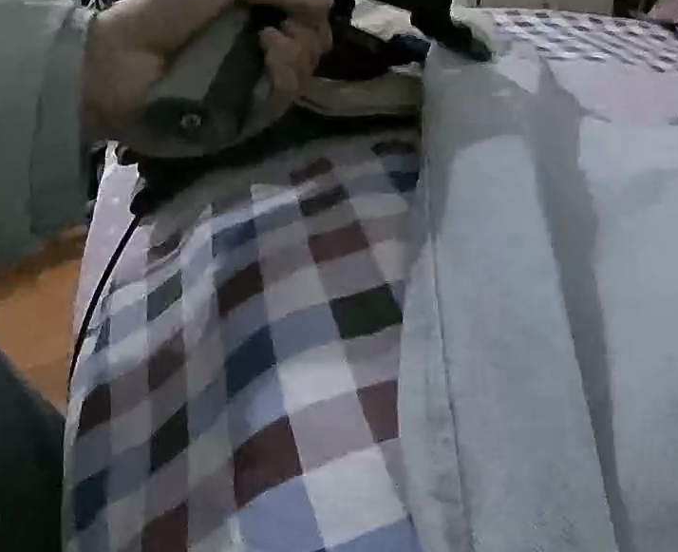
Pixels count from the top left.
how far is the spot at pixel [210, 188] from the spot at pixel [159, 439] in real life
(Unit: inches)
around 7.0 inches

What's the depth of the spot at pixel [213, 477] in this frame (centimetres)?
around 18.8 centimetres

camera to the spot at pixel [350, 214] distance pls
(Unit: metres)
around 0.285 metres

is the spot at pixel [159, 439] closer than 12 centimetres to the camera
no

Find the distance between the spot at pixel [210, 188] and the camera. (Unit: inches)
around 14.1 inches

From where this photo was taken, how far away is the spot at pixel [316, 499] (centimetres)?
around 16.3 centimetres

